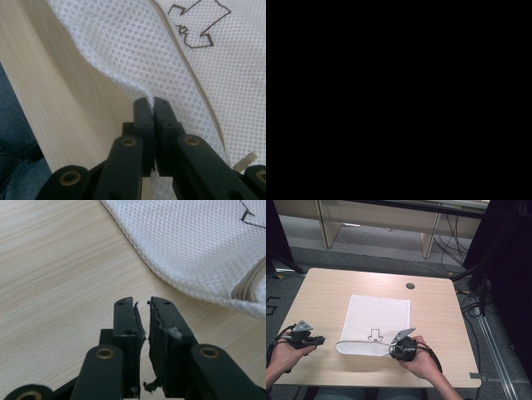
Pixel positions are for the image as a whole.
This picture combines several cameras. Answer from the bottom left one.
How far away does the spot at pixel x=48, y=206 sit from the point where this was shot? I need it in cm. 19.6 cm
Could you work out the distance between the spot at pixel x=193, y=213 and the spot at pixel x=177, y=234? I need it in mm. 31 mm
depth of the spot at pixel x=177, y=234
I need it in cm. 19.8 cm
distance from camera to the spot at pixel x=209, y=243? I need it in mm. 199 mm
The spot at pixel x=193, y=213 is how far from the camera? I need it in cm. 21.0 cm
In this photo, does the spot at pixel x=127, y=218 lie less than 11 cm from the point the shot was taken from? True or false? false
